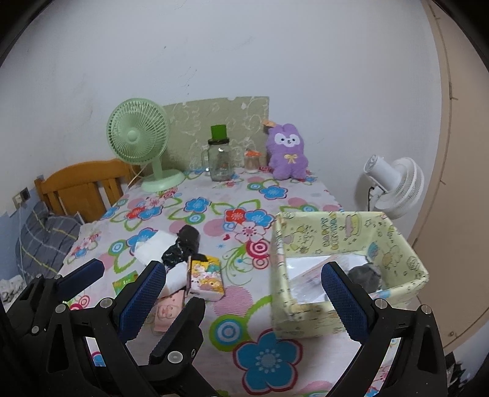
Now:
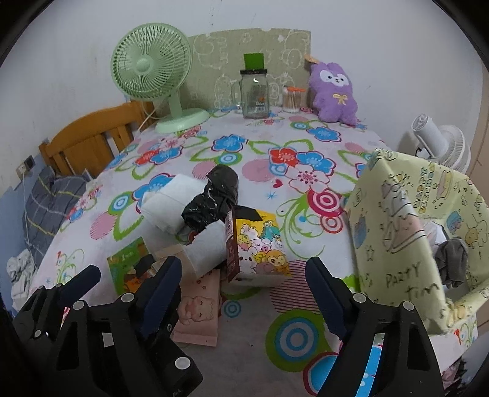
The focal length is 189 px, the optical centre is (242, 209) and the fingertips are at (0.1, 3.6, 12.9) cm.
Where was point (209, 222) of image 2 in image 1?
[177, 262]
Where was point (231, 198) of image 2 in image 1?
[192, 248]
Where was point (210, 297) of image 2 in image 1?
[177, 305]
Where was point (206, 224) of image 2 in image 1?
[176, 263]
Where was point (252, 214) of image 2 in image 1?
[202, 258]
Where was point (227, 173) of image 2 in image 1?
[191, 231]
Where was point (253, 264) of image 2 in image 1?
[199, 284]
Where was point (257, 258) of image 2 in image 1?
[202, 281]
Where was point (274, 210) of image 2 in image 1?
[220, 255]
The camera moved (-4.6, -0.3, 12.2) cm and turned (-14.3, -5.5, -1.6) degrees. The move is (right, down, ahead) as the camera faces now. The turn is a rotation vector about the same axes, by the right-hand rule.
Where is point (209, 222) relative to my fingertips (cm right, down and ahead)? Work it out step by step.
In image 1: (177, 262)
Lens distortion: too large to triangulate
Estimated depth: about 19.1 cm
Right of the camera: about -3.5 cm
Down from the camera: about 1.3 cm
Offset = (right, down, depth) - fingertips = (-3.5, 1.3, 19.1) - (0.1, 3.6, 12.9) = (-3.6, -2.3, 6.2) cm
Between the fingers? no
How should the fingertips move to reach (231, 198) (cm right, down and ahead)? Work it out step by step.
In image 1: (192, 248)
Lens distortion: too large to triangulate
Estimated depth: about 21.7 cm
Right of the camera = (x - centre x) * depth / focal length = (231 - 242) * 21.7 / 189 = -1.3 cm
Down from the camera = (y - centre y) * depth / focal length = (198 - 209) * 21.7 / 189 = -1.3 cm
Offset = (right, down, depth) - fingertips = (-1.3, -1.3, 21.7) - (0.1, 3.6, 12.9) = (-1.4, -4.9, 8.8) cm
Between the fingers? no
